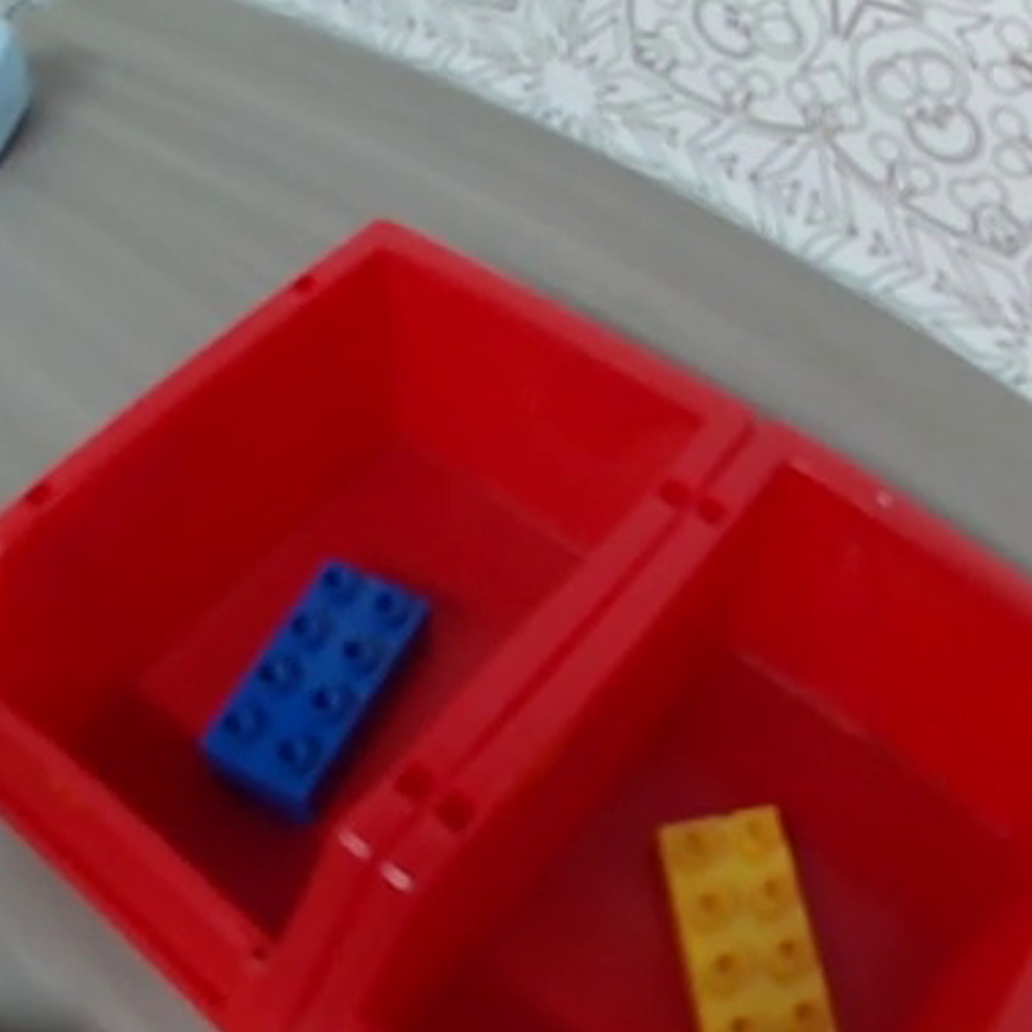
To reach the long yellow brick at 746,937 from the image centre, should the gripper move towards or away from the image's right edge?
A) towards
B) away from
A) towards
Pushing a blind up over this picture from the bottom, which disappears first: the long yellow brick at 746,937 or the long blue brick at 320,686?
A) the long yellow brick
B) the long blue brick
A) the long yellow brick
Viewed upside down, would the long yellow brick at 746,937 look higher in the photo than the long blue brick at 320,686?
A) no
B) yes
B) yes
